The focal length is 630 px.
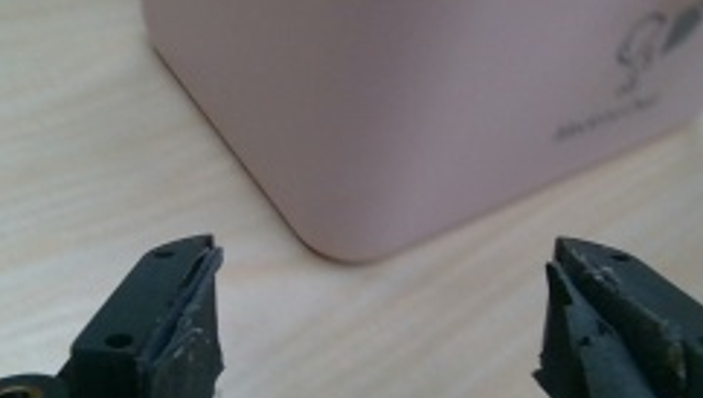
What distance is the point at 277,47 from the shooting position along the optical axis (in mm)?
168

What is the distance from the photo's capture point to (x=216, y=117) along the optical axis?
216 millimetres

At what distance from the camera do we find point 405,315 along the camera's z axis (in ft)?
0.603

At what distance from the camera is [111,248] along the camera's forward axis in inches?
7.13

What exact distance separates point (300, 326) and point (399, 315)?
30mm

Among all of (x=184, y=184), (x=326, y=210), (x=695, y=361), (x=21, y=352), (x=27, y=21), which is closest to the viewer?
(x=695, y=361)

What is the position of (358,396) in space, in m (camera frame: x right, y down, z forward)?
(0.002, 0.052, 0.163)

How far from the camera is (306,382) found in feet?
0.534

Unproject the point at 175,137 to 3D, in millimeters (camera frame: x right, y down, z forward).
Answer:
(-61, -21, 218)

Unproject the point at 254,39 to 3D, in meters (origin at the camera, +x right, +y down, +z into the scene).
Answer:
(-0.027, -0.043, 0.176)

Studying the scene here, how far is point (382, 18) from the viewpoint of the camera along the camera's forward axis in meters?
0.136

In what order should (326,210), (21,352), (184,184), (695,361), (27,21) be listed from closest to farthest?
(695,361), (21,352), (326,210), (184,184), (27,21)

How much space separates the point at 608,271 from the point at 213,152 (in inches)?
6.08

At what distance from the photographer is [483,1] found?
0.137 m

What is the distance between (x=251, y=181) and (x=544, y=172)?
0.101 meters

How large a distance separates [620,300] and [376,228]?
0.103 m

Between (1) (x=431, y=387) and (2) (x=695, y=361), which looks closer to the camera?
(2) (x=695, y=361)

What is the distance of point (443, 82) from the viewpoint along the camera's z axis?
149 millimetres

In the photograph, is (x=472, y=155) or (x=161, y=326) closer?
(x=161, y=326)

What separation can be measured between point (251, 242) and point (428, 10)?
0.091 metres

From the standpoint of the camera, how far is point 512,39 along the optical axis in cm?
15.3

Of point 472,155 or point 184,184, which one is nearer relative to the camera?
point 472,155
